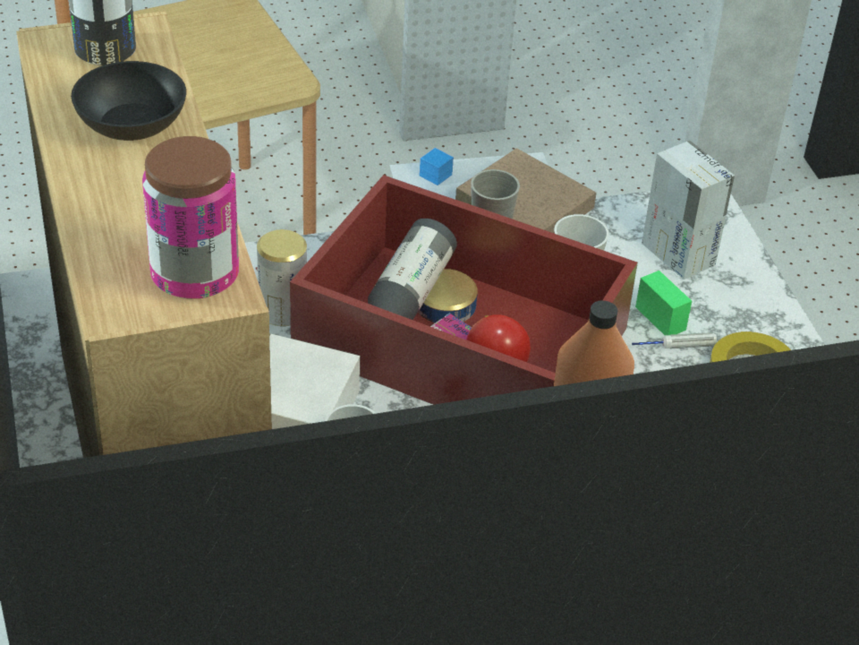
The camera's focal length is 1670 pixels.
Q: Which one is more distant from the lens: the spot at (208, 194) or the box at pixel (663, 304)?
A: the box at pixel (663, 304)
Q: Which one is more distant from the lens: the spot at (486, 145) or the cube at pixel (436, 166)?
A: the spot at (486, 145)
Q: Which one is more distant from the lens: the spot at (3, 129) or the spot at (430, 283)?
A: the spot at (3, 129)
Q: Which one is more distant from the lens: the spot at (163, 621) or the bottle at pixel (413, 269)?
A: the bottle at pixel (413, 269)
